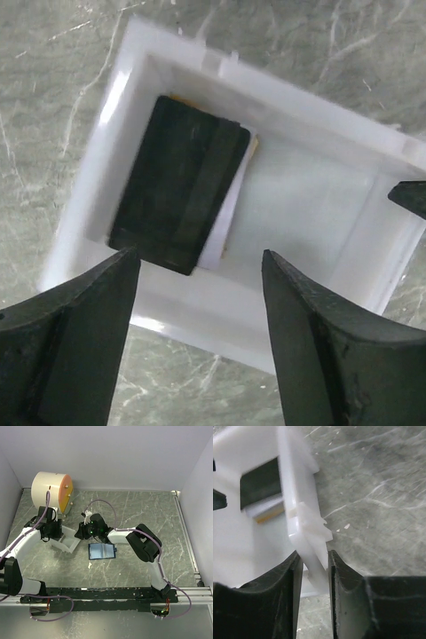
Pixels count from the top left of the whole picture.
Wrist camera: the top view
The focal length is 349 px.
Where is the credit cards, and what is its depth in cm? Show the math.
Pixel: (178, 182)
Endpoints: (149, 262), (205, 113)
Size in the image = sqrt((205 - 149)^2 + (262 - 113)^2) = 159 px
True size: about 9.1 cm
Distance = focal length * true size / size in the image = 349 * 9.1 / 159 = 20.0 cm
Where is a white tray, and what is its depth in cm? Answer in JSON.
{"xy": [320, 115], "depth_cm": 14.3}
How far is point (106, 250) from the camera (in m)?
0.215
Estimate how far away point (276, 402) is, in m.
0.279
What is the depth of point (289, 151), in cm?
22.2
